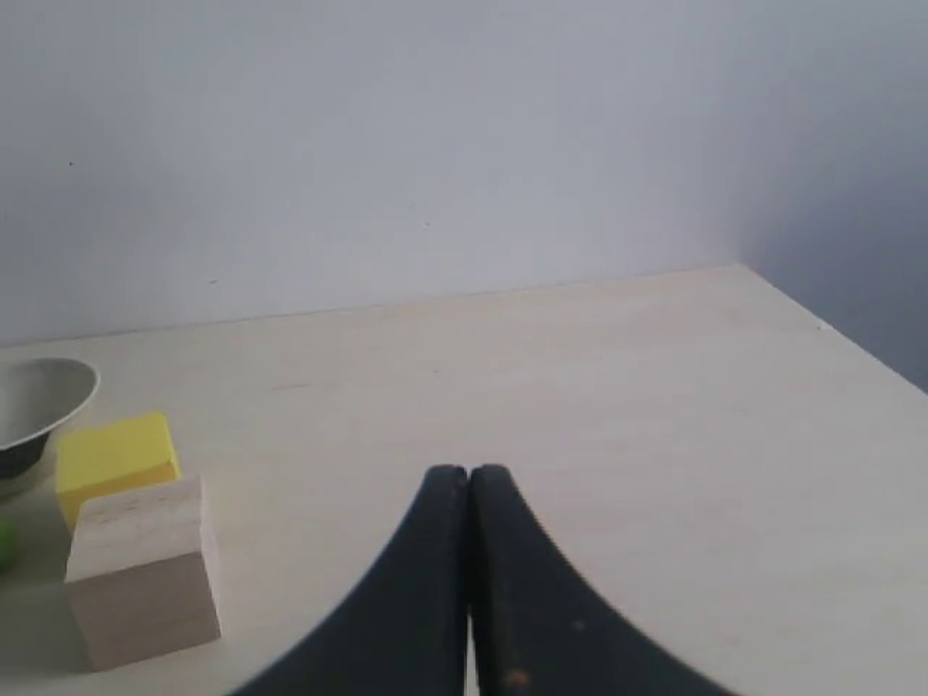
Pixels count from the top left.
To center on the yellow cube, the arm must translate left.
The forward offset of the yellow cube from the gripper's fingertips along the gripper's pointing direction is 258 millimetres.
